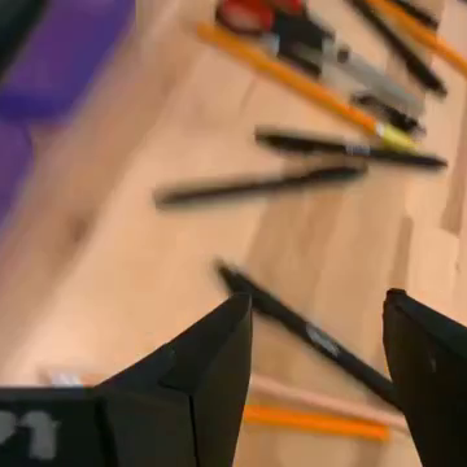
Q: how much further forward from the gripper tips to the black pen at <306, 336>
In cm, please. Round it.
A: ~11 cm
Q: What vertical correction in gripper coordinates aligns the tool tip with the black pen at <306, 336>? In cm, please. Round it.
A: down 8 cm
